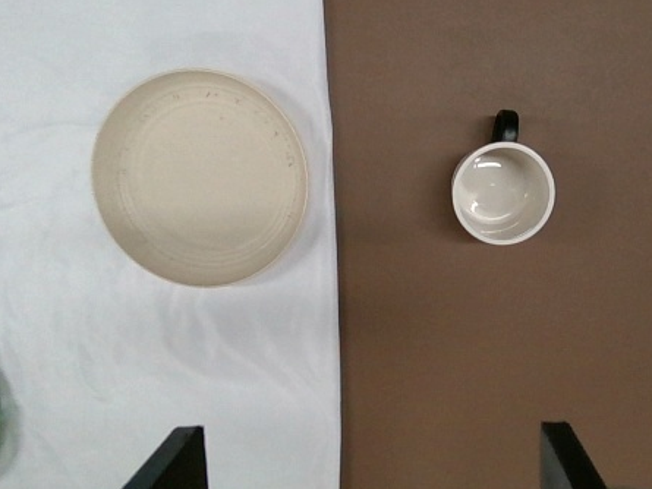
In reality, the beige plate at (197, 163) is 8.7 inches wide.
The direct distance between the mug at (503, 182) and the beige plate at (197, 163) works out to 12.8 inches.
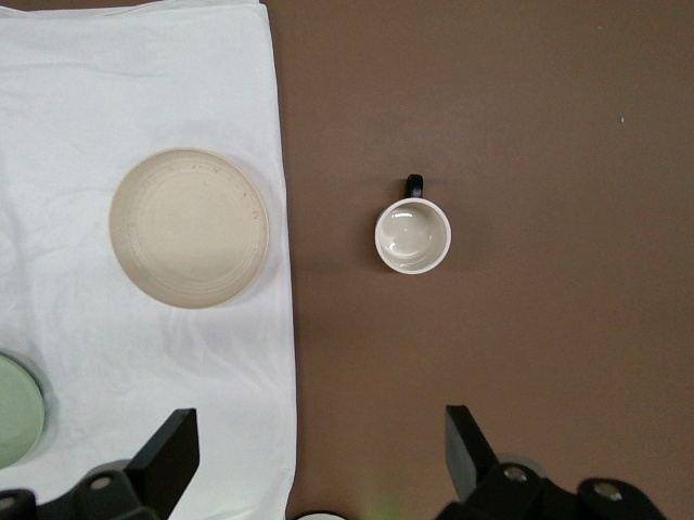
The direct distance between the dark handle at (415, 183) and the mug at (413, 228) works out to 2.9 inches.
